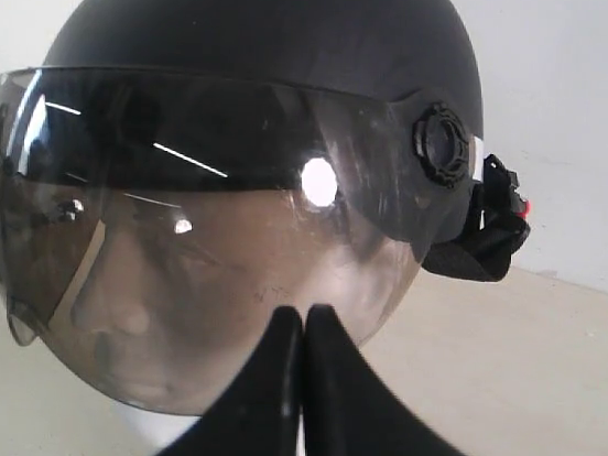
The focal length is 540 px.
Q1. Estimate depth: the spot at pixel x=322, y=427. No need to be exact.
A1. 79 mm or so.

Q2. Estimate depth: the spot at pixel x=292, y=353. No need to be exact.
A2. 96 mm or so.

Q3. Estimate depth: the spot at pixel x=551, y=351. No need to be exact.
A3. 575 mm or so.

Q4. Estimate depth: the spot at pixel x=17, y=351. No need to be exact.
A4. 619 mm or so.

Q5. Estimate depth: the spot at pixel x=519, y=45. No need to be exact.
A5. 598 mm or so.

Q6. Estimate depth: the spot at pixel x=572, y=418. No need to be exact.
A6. 493 mm or so.

